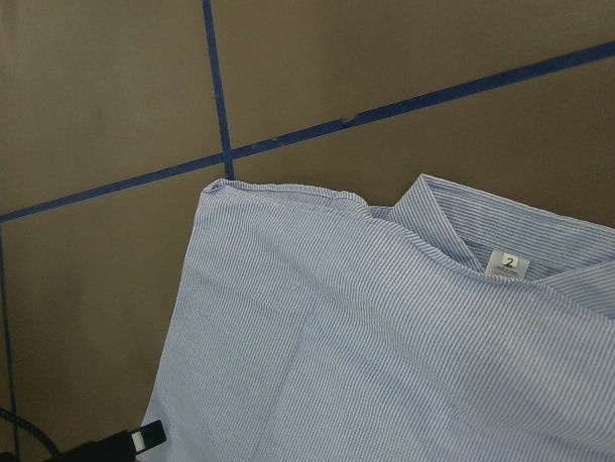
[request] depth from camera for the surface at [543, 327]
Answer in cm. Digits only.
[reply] 30.6
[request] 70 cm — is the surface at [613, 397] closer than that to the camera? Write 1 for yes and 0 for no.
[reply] 1
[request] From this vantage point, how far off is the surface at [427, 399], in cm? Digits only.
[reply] 34.6
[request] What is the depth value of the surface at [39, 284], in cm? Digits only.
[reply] 58.8
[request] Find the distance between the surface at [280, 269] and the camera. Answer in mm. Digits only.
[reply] 416
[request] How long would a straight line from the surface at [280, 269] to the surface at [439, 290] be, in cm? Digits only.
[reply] 14.3
